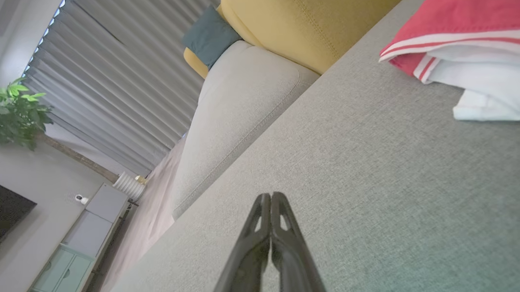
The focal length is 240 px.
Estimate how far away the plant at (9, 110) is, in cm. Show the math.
Real span: about 65.7 cm
Edge pixels: (5, 87), (17, 145)
Apparent span = sqrt((17 - 5)^2 + (145 - 87)^2) = 59 px
Distance from the camera = focal length * real span / apparent span = 240 * 65.7 / 59 = 267.3 cm
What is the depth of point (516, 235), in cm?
10.5
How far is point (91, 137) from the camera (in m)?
3.610
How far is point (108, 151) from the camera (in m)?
3.747
